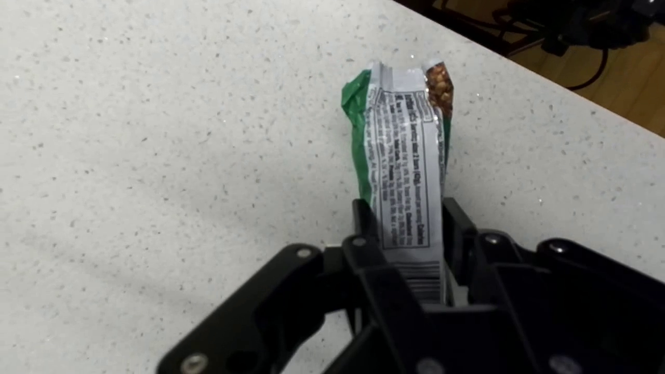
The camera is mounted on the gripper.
The picture puts the bar at pixel [405, 160] at a depth of 15.6 centimeters.
The picture puts point [247, 240] at a depth of 24.5 centimeters.
The picture puts point [311, 222] at a depth of 24.3 centimeters.
The picture puts point [411, 234] at a depth of 15.6 centimeters.
